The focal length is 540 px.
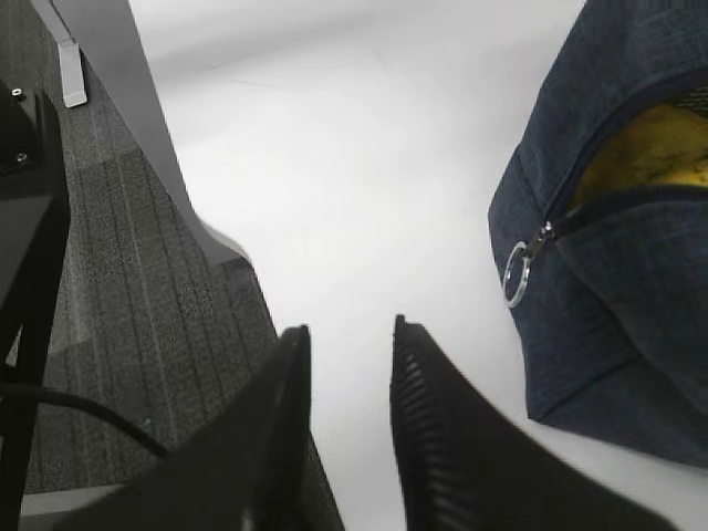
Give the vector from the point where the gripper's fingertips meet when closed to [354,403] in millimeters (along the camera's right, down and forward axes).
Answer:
(0, 60, 171)

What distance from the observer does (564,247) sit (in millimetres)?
181

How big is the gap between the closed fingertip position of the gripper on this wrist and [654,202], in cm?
9.2

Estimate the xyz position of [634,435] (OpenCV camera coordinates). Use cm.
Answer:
(12.1, 8.3, 23.9)

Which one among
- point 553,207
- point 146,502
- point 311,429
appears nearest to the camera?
point 146,502

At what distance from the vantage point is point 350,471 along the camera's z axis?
27.3cm

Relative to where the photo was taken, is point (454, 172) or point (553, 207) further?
point (454, 172)

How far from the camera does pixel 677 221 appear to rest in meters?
0.141

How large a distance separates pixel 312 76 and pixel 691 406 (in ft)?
1.138

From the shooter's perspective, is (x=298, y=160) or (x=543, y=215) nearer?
(x=543, y=215)

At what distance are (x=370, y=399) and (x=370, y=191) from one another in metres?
0.143

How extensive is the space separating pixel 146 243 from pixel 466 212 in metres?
1.022

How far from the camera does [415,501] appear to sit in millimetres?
95

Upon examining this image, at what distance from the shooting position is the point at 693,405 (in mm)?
196

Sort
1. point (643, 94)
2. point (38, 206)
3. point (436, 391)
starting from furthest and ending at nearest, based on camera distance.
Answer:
point (38, 206) > point (643, 94) > point (436, 391)

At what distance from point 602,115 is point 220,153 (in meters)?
0.285

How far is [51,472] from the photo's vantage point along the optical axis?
0.979m

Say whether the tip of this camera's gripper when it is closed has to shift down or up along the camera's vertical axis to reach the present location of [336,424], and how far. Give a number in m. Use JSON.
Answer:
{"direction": "down", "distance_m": 0.069}

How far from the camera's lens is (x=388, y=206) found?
14.27 inches

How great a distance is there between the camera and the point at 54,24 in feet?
5.203

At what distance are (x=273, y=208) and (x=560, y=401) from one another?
0.702ft

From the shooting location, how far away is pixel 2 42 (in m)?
1.721

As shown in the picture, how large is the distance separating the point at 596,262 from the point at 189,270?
1.091m

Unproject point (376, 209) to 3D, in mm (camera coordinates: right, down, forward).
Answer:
(13, -24, 362)

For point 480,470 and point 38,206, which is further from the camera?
point 38,206

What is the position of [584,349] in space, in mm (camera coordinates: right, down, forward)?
(95, 43, 228)

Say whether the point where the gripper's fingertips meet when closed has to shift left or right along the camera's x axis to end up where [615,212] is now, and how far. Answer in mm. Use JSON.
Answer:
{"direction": "right", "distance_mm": 73}
